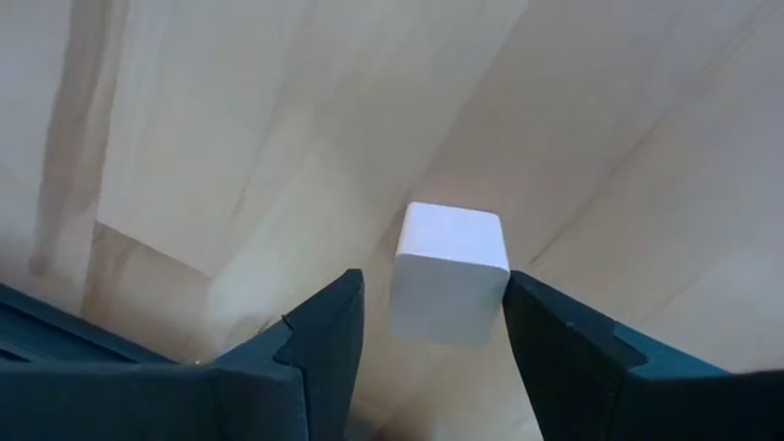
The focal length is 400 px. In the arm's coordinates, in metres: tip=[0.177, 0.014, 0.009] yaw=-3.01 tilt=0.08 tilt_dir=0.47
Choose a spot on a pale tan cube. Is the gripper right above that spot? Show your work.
Pale tan cube: pixel (447, 272)
Where the gripper would land: (432, 293)
Gap right in the image: about 0.003 m
Gap up in the image: about 0.012 m
Image right, in the arm's axes = (cos(yaw), sin(yaw)) = (cos(-3.01), sin(-3.01)) = (-0.991, -0.131)
Image up, in the arm's axes = (-sin(yaw), cos(yaw)) = (0.131, -0.991)
Move = gap right * image right + gap up * image up = 0.003 * (-0.991, -0.131) + 0.012 * (0.131, -0.991) = (-0.001, -0.012) m
Target = tip + move = (0.177, 0.014) + (-0.001, -0.012) = (0.176, 0.002) m
Distance to move = sqrt((-0.001)^2 + (-0.012)^2) = 0.012 m
Lined up (within 0.02 m)? 0.012 < 0.02, so yes
